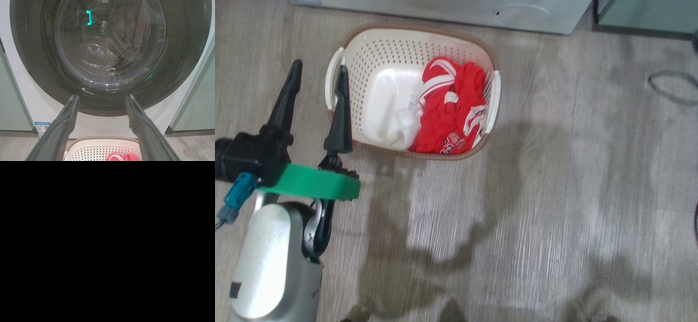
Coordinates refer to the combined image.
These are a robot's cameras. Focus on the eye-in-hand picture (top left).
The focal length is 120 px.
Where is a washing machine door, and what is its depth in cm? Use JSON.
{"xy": [181, 60], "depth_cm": 32.6}
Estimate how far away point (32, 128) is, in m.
0.536
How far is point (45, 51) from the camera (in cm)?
33.0
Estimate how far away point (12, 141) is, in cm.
59.4
